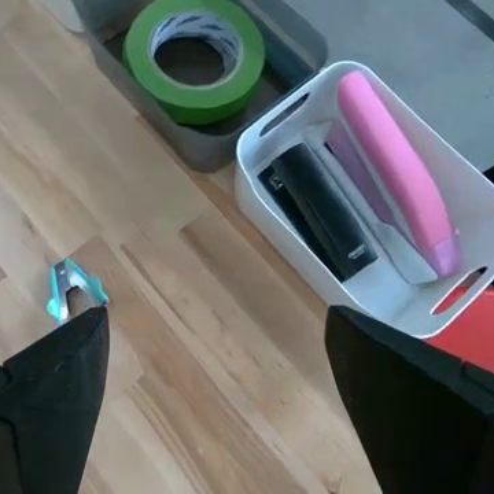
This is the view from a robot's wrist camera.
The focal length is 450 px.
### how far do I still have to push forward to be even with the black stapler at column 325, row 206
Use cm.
25.4 centimetres

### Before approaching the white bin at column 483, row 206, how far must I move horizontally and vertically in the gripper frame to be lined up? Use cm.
22.2 centimetres to the right, 3.4 centimetres down

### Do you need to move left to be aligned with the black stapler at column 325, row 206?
No

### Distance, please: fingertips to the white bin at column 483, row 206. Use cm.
32.4 centimetres

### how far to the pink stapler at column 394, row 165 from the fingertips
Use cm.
28.6 centimetres

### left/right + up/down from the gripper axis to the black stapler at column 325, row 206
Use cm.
10.6 centimetres to the right, 3.9 centimetres down

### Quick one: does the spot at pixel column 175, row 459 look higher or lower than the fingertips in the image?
Lower

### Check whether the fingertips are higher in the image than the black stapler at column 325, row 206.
No

